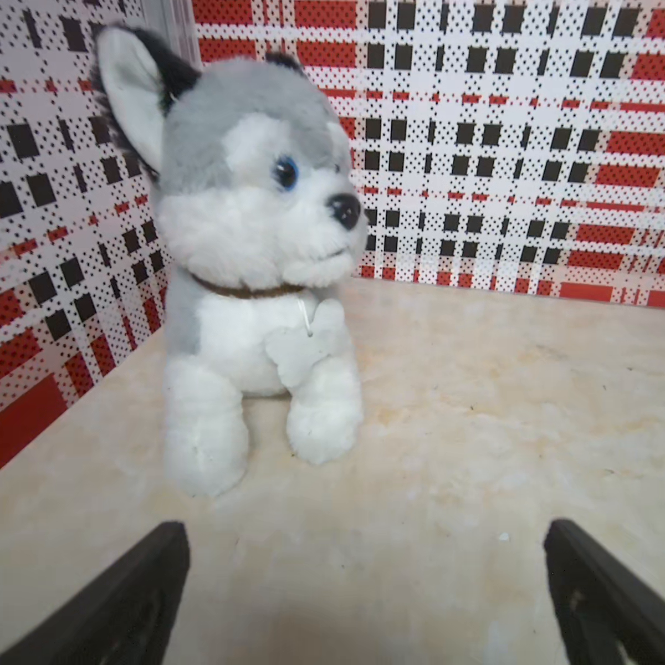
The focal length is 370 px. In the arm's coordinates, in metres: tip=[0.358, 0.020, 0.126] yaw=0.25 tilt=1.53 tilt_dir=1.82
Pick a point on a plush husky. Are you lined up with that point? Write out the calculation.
Plush husky: pixel (251, 259)
Going straight down, the gripper lands: below the picture
Error right in the picture ≈ -0.055 m
Error up in the picture ≈ 0.116 m
Picture right, in the arm's axes = (cos(yaw), sin(yaw)) = (cos(0.25), sin(0.25)) = (0.969, 0.247)
Picture up, in the arm's axes = (-sin(yaw), cos(yaw)) = (-0.247, 0.969)
Move = error right × picture right + error up × picture up = -0.055 × (0.969, 0.247) + 0.116 × (-0.247, 0.969) = (-0.082, 0.099) m
Target = tip + move = (0.358, 0.020) + (-0.082, 0.099) = (0.276, 0.119) m
Distance to move = √((-0.082)² + 0.099²) = 0.129 m
Lined up (within 0.02 m)? 0.129 ≥ 0.02, so no
